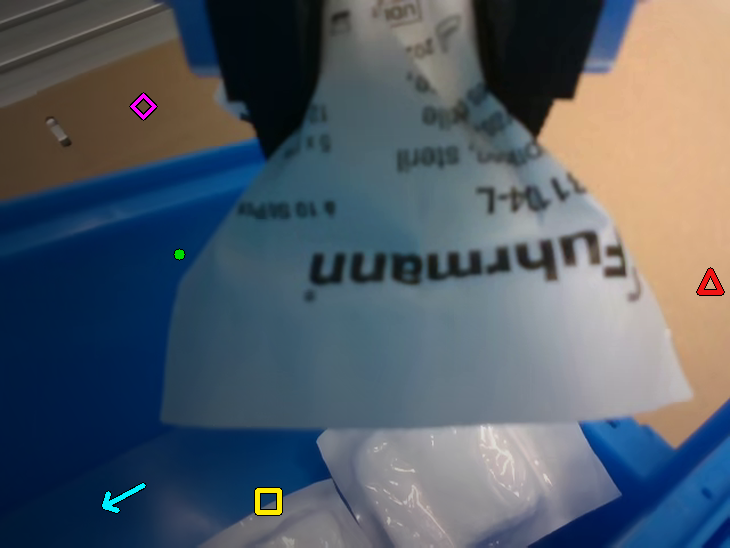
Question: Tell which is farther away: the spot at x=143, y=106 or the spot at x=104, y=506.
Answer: Between the spot at x=143, y=106 and the spot at x=104, y=506, the more distant from the lens is the spot at x=143, y=106.

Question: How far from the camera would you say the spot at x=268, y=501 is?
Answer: In this image, the depth of the spot at x=268, y=501 is roughly 27.6 centimeters.

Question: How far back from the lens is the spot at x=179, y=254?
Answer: The camera sees the spot at x=179, y=254 at a depth of 20.8 centimeters.

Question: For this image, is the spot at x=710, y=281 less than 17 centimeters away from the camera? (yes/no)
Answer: no

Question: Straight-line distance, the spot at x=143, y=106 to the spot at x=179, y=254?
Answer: The spot at x=143, y=106 and the spot at x=179, y=254 sit about 22.6 centimeters from each other.

